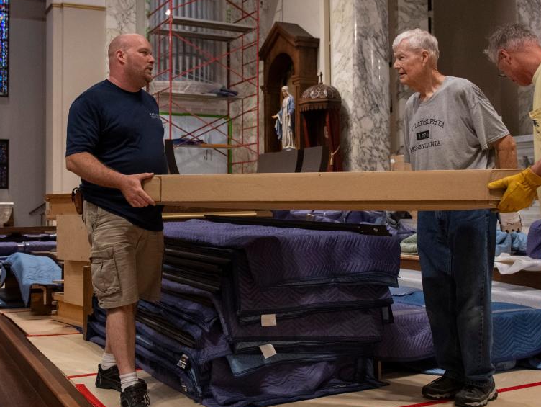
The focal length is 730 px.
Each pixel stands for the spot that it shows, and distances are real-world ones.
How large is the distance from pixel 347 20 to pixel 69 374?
308 inches

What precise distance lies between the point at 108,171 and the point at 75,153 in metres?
0.16

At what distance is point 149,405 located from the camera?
275 centimetres

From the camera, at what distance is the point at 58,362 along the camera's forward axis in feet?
11.7

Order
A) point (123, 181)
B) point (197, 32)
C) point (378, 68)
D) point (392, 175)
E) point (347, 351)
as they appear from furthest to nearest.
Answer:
point (197, 32), point (378, 68), point (347, 351), point (123, 181), point (392, 175)

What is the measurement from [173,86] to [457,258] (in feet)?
38.1

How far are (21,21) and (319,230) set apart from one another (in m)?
17.0

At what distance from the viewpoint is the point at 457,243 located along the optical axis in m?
2.75

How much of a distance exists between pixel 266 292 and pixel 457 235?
761 mm

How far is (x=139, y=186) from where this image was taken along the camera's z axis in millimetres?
2499

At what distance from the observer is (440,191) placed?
206 cm

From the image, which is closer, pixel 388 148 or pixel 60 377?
pixel 60 377

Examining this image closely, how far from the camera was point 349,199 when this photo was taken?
2111 mm

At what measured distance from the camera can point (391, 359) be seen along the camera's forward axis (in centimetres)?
316

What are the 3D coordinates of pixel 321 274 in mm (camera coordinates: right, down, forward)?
(204, 286, 2919)

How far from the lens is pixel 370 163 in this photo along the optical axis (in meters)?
10.2

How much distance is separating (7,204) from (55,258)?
5059 mm

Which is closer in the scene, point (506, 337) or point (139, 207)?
point (139, 207)

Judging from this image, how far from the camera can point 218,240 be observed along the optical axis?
288cm

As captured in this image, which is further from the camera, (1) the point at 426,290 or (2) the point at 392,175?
(1) the point at 426,290

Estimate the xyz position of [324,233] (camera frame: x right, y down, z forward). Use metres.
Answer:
(0.22, 0.12, 3.01)

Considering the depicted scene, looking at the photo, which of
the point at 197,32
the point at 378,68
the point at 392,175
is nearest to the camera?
the point at 392,175

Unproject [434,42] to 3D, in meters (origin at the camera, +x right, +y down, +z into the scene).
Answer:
(0.63, -0.62, 2.81)
